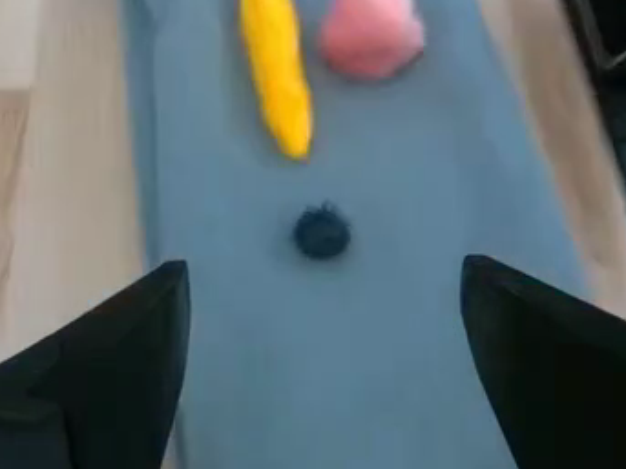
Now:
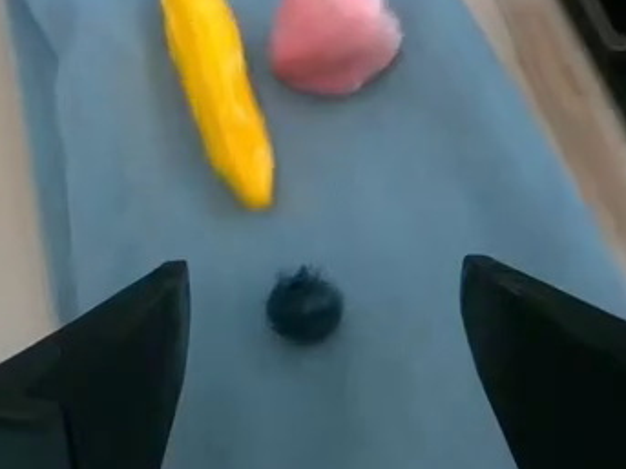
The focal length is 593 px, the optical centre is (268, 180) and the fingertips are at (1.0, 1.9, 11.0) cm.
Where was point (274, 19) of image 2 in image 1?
[326, 14]
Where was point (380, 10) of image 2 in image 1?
[410, 16]
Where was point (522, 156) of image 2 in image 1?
[511, 146]
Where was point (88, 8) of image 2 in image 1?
out of view
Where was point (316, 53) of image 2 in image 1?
[355, 45]
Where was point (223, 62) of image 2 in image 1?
[282, 44]
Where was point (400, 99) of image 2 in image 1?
[418, 89]
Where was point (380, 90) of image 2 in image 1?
[403, 79]
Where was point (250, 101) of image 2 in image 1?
[300, 76]
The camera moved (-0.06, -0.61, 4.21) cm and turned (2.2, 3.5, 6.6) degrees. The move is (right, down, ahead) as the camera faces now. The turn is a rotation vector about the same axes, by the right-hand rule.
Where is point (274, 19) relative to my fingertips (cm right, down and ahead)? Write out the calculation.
Same point in image 1: (326, 14)
Lens distortion: small
Without the rotation = (326, 14) rotated by (-2.2, -3.5, -6.6) degrees = (271, 35)
Shift in y = 35 - 19 = 16 px
Pixels from centre = 35 - 180 = -145 px
Depth = (focal length · move down - pixels from centre · move ahead) / shift = (593 · (-0.61) - (-145) · 4.21) / 16 = (-361.73 - (-610.45)) / 16 = 248.72 / 16 = 15.5 cm
Right of the camera = (x - centre x) · depth / focal length = (274 - 268) · 15.5 / 593 = 0.2 cm
Down from the camera = (y - centre y) · depth / focal length = (19 - 180) · 15.5 / 593 = -4.2 cm
From the fingertips = (right, down, depth) - fingertips = (0.2, -4.2, 15.5) - (1.0, 1.9, 11.0) = (-0.8, -6.1, 4.5) cm
Between the fingers? no
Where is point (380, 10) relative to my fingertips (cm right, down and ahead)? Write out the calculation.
Same point in image 1: (410, 16)
Lens distortion: small
Without the rotation = (410, 16) rotated by (-2.2, -3.5, -6.6) degrees = (353, 29)
Shift in x = 353 - 380 = -27 px
Pixels from centre = 353 - 268 = 85 px
Depth = (focal length · move right - pixels from centre · move ahead) / shift = (593 · (-0.06) - 85 · 4.21) / (-27) = (-35.58 - 357.85) / (-27) = -393.43 / (-27) = 14.6 cm
Right of the camera = (x - centre x) · depth / focal length = (380 - 268) · 14.6 / 593 = 2.8 cm
Down from the camera = (y - centre y) · depth / focal length = (10 - 180) · 14.6 / 593 = -4.2 cm
From the fingertips = (right, down, depth) - fingertips = (2.8, -4.2, 14.6) - (1.0, 1.9, 11.0) = (1.8, -6.1, 3.6) cm
Between the fingers? no
